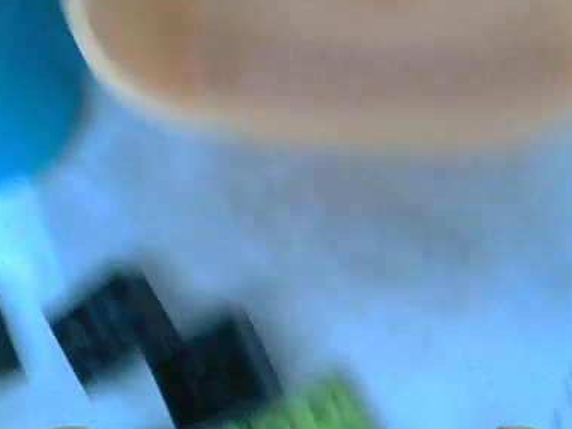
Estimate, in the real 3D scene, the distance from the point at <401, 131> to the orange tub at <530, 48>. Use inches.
3.2

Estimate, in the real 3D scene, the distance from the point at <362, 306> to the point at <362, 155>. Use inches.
2.1

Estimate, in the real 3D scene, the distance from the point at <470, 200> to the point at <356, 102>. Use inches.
2.0

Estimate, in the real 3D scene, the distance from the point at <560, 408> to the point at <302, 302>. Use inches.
3.5

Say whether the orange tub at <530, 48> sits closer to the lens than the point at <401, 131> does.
No

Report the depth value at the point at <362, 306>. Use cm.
19.8

